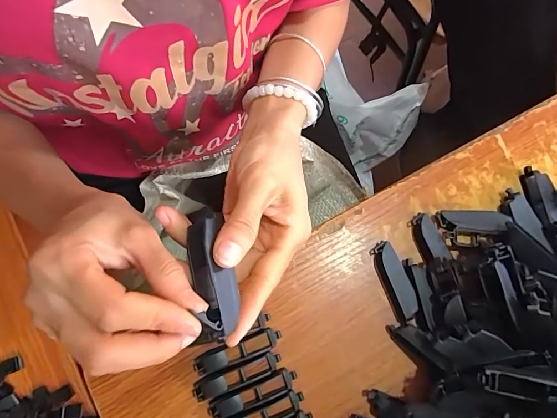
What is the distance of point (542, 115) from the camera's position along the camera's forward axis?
0.38m

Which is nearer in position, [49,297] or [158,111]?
[49,297]

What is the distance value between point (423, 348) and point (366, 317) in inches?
2.13

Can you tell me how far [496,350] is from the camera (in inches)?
11.24

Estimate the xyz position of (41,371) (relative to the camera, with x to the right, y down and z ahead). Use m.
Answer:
(-0.211, 0.145, 0.322)

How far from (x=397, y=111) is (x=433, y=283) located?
41.5cm

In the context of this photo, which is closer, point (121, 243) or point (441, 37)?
point (121, 243)

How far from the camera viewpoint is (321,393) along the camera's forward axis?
1.041ft

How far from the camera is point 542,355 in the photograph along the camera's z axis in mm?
273

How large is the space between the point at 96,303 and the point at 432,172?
31.9 cm

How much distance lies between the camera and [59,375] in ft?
1.05

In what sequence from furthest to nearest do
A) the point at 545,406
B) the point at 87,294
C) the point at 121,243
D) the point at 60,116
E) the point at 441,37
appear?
1. the point at 441,37
2. the point at 60,116
3. the point at 545,406
4. the point at 121,243
5. the point at 87,294

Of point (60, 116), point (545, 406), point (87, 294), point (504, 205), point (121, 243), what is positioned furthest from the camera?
point (504, 205)

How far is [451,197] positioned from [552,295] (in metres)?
0.12

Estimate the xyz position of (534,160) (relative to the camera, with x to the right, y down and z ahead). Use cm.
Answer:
(25.9, -4.9, 36.4)

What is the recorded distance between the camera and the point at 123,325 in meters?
0.16

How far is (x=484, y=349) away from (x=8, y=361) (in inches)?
16.04

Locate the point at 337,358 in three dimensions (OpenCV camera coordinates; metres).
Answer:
(0.053, 0.136, 0.326)

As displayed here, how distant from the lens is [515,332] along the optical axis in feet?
0.94

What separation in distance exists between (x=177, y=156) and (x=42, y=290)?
0.19m

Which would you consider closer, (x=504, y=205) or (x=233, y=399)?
(x=233, y=399)

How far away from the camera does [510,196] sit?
343 mm

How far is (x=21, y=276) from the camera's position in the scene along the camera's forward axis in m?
0.34
